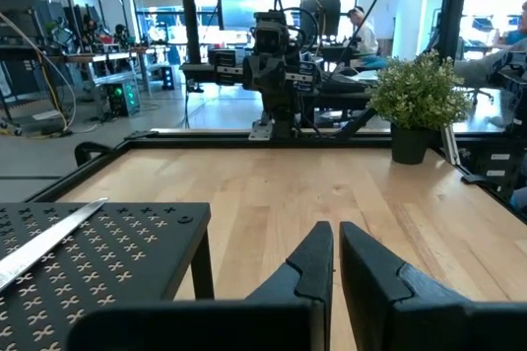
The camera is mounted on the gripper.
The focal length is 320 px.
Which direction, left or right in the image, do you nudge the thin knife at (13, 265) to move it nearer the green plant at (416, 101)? right
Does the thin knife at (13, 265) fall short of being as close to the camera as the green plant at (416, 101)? no
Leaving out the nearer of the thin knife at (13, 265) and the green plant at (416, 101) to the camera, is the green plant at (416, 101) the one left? yes
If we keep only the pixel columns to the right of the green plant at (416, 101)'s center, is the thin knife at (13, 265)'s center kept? no
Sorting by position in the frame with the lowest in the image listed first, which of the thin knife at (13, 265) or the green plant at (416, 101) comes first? the thin knife
